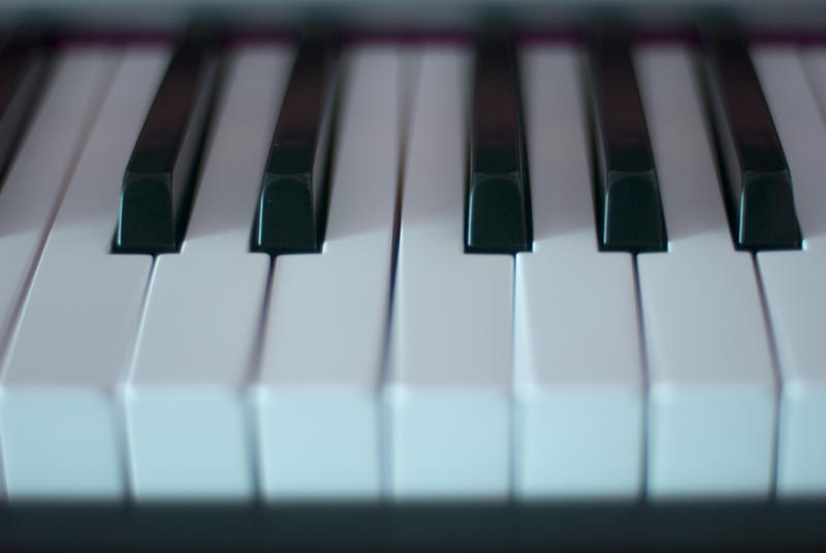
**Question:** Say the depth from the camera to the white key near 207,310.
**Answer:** 12 in.

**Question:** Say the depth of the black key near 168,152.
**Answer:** 13 in.

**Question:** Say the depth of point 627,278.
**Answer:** 12 in.

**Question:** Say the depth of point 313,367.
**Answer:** 11 in.

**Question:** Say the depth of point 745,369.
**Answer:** 11 in.

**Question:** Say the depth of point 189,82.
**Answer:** 14 in.

